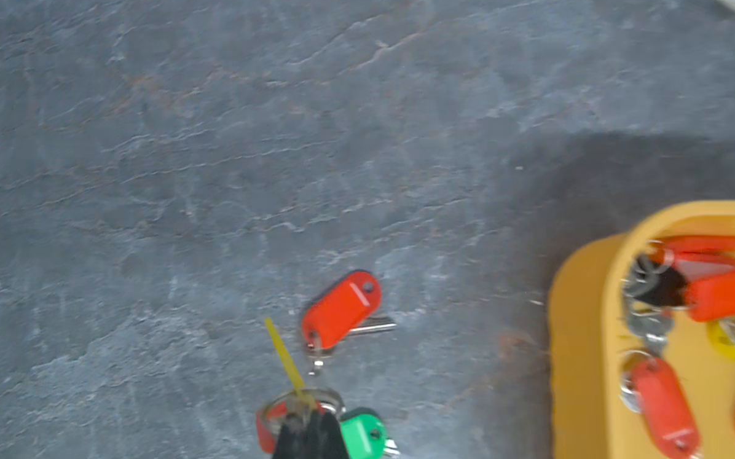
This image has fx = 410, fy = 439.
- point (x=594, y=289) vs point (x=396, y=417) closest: point (x=594, y=289)
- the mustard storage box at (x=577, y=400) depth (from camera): 0.21 m
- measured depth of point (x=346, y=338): 0.23 m
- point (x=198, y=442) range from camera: 0.22 m
